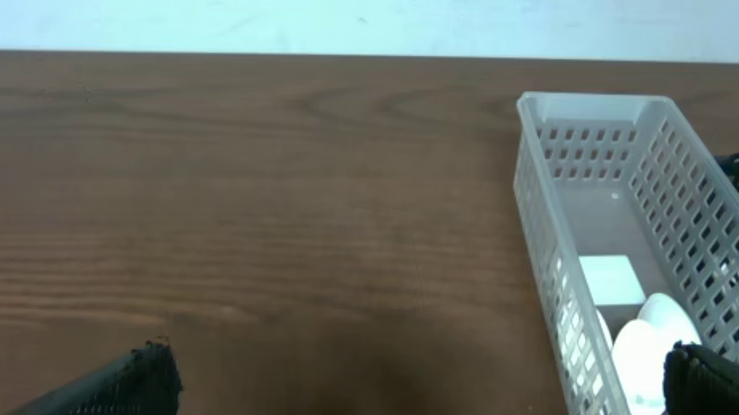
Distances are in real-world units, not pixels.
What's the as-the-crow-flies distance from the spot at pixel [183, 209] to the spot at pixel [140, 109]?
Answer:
about 0.152 metres
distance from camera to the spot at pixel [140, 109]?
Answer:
about 0.521 metres
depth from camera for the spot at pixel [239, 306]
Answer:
about 0.367 metres
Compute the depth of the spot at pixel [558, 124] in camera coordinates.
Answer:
about 0.399 metres
